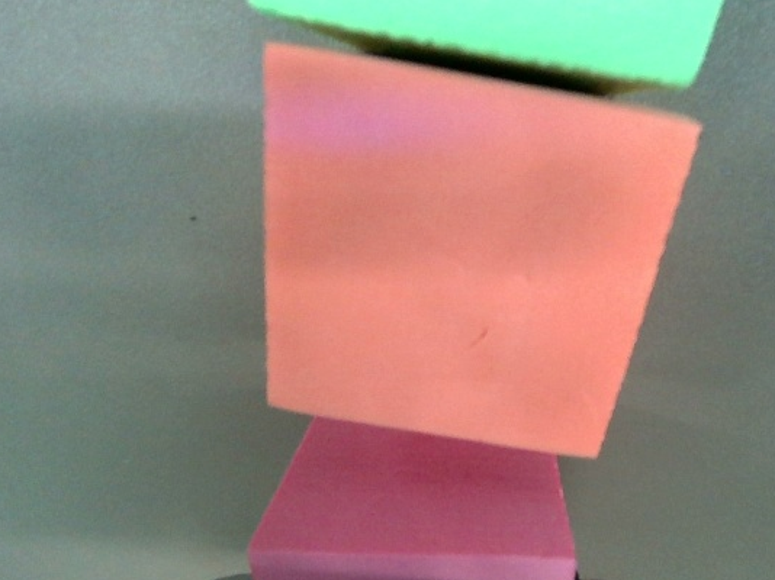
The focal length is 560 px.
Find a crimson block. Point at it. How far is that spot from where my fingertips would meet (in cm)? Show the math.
Where the fingertips would meet: at (427, 563), depth ≈ 16.4 cm
Crimson block: at (414, 543), depth ≈ 10.5 cm
Ahead = object depth − fingertip depth = 10.5 − 16.4 = -5.9 cm
Right of the fingertips ≈ 0.1 cm
Down from the fingertips ≈ -2.6 cm
Total distance = √(ahead² + right² + down²) = √((-5.9)² + 0.1² + (-2.6)²) = 6.4 cm
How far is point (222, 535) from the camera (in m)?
0.197
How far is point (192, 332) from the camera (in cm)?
16.1
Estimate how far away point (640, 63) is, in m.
0.071
